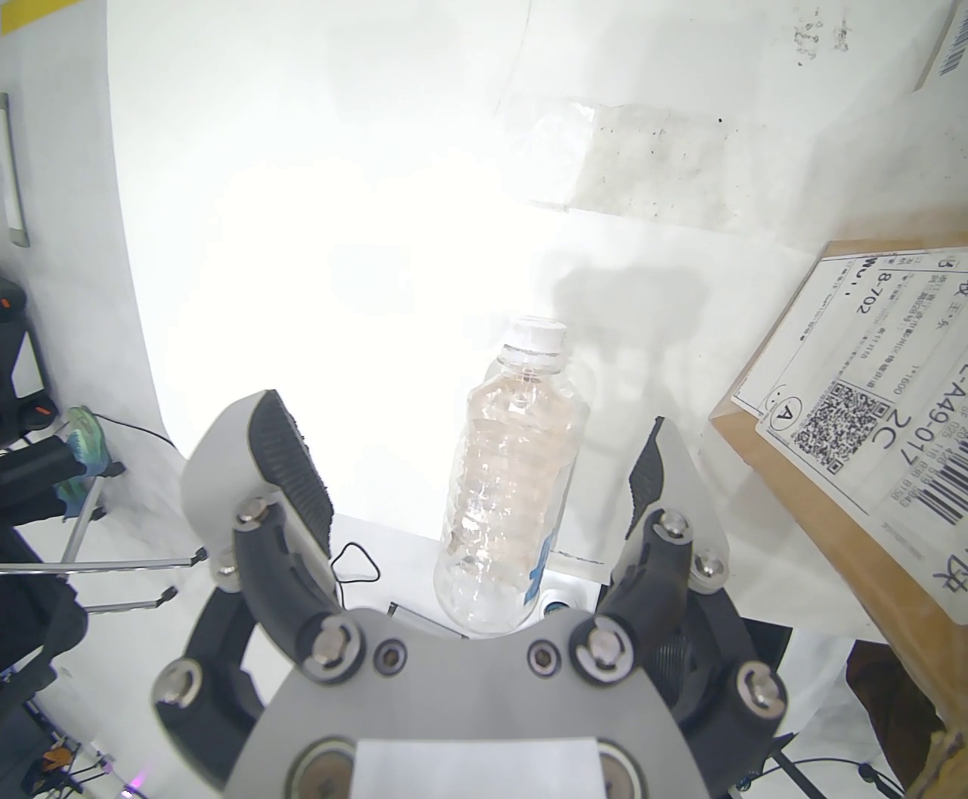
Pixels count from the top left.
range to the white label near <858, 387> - 11.0 cm
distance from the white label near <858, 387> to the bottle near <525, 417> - 12.4 cm
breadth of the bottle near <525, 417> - 6.0 cm
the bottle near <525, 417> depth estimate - 18.1 cm
